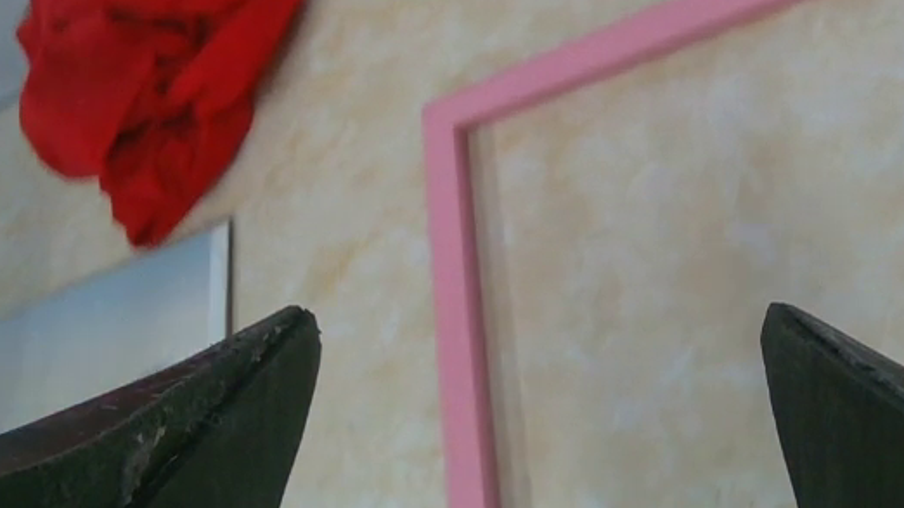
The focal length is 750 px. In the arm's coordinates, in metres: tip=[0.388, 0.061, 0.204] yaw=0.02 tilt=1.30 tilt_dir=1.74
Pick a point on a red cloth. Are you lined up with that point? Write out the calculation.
Red cloth: pixel (163, 6)
Going straight down, the gripper lands at: (766, 423)
Offset right in the picture ≈ -0.341 m
Offset up in the picture ≈ 0.272 m
Picture right, in the arm's axes = (cos(yaw), sin(yaw)) = (cos(0.02), sin(0.02)) = (1.000, 0.020)
Picture up, in the arm's axes = (-sin(yaw), cos(yaw)) = (-0.020, 1.000)
Move = offset right · picture right + offset up · picture up = -0.341 · (1.000, 0.020) + 0.272 · (-0.020, 1.000) = (-0.346, 0.265) m
Goal = tip + move = (0.388, 0.061) + (-0.346, 0.265) = (0.042, 0.326) m
Length of the move = √((-0.346)² + 0.265²) = 0.436 m
Lined up (within 0.02 m)? 0.436 ≥ 0.02, so no
